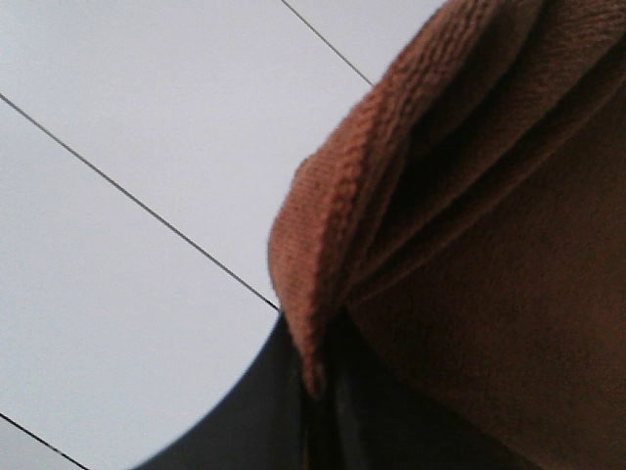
What depth does the camera see the point at (144, 36) at?
A. 32cm B. 53cm C. 88cm D. 19cm
B.
Please tell me the depth of the point at (198, 173) as seen from the camera.
A. 57cm B. 31cm
A.
At what distance from the camera does the point at (21, 19) appear?
A. 51cm B. 27cm
A.
Depth of the point at (64, 172) from the viewer?
A. 37cm B. 56cm
B.
Distance of the point at (363, 448) from camera < 4cm?
A. Yes B. No
B.
